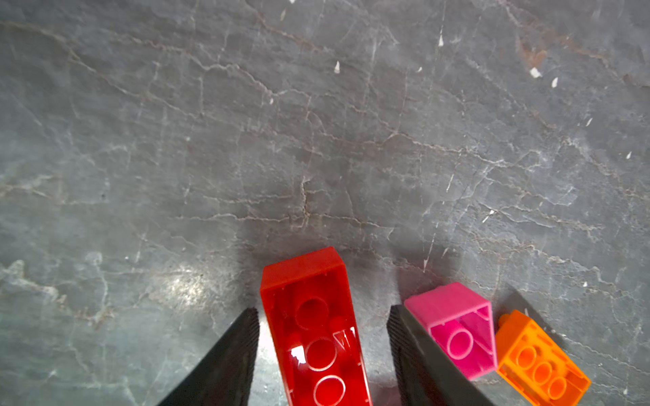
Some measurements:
What 3D move, in the hand's own frame, puts the fingertips on the pink square at (452, 312)? -> Move the gripper 56 millimetres to the right, 0 millimetres up and 5 millimetres forward.
What 3D move, in the hand's own frame, puts the fingertips on the orange brick at (536, 367)? -> Move the gripper 114 millimetres to the right, 46 millimetres down and 8 millimetres forward.
